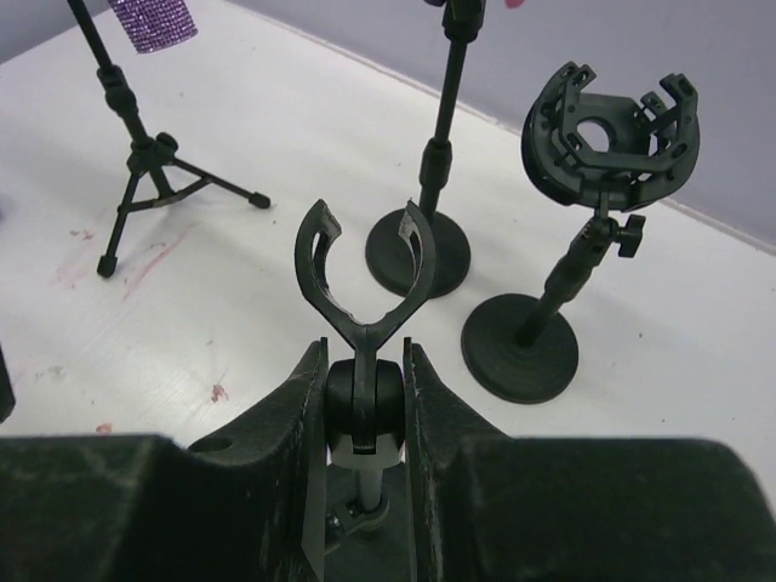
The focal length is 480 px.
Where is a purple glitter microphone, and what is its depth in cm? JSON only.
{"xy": [158, 24], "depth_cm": 25.5}
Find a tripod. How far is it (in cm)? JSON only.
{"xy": [152, 154], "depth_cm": 44.1}
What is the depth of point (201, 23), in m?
0.699
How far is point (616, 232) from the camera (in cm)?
29.8
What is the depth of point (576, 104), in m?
0.290
